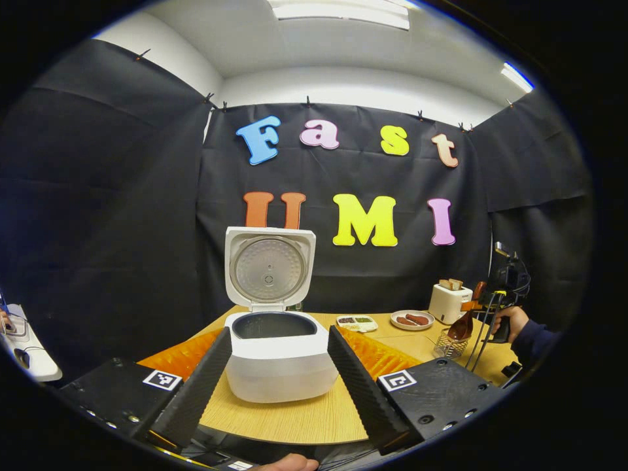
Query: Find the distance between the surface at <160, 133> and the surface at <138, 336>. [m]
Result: 1.027
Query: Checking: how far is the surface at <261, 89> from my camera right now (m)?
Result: 1.216
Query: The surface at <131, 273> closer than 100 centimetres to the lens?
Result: Yes.
